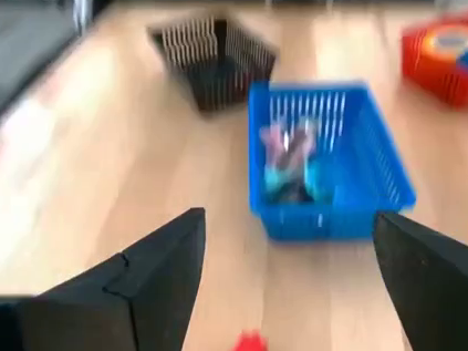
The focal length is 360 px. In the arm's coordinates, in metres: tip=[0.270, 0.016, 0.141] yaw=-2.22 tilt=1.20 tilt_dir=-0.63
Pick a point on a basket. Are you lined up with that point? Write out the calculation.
Basket: at (355, 152)
Where the gripper would land if lowered straight down: below the image
Error right in the image ≈ 0.076 m
Error up in the image ≈ 0.201 m
Image right, in the arm's axes = (cos(yaw), sin(yaw)) = (cos(-2.22), sin(-2.22)) = (-0.605, -0.797)
Image up, in the arm's axes = (-sin(yaw), cos(yaw)) = (0.797, -0.605)
Move = error right · image right + error up · image up = 0.076 · (-0.605, -0.797) + 0.201 · (0.797, -0.605) = (0.114, -0.182) m
Goal = tip + move = (0.270, 0.016) + (0.114, -0.182) = (0.384, -0.166) m
Distance to move = √(0.114² + (-0.182)²) = 0.215 m
Lined up (within 0.02 m)? 0.215 ≥ 0.02, so no
